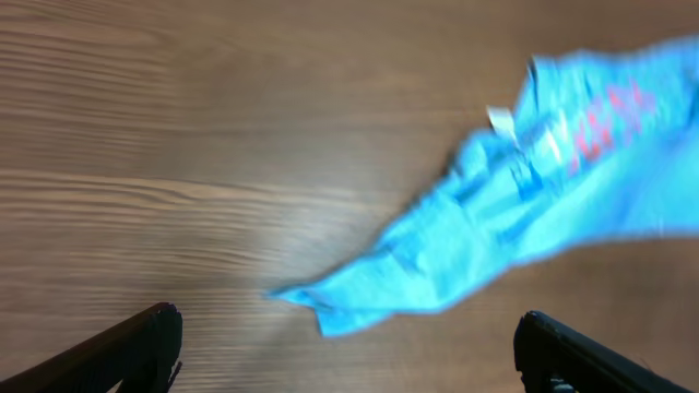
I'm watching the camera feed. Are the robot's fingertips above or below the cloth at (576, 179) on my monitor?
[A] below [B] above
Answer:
A
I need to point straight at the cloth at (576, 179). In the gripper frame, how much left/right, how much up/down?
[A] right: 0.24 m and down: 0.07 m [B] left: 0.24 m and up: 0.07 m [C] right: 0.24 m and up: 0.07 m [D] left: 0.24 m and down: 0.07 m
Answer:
A
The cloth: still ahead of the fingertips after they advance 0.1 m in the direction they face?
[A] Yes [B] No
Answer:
A
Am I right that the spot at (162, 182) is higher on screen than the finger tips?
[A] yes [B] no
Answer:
A
